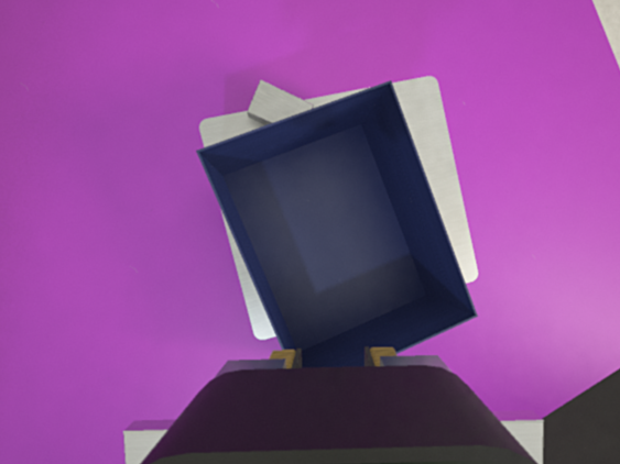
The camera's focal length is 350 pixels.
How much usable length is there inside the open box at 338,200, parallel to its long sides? 8.0 inches
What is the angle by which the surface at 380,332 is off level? 90°
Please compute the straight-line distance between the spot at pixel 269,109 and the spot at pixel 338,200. 4.5 inches
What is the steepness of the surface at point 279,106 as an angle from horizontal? 0°
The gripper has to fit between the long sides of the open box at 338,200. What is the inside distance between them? 6.1 inches
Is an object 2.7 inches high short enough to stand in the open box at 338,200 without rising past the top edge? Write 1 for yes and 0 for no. 1
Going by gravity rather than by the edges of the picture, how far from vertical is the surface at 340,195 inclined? 90°
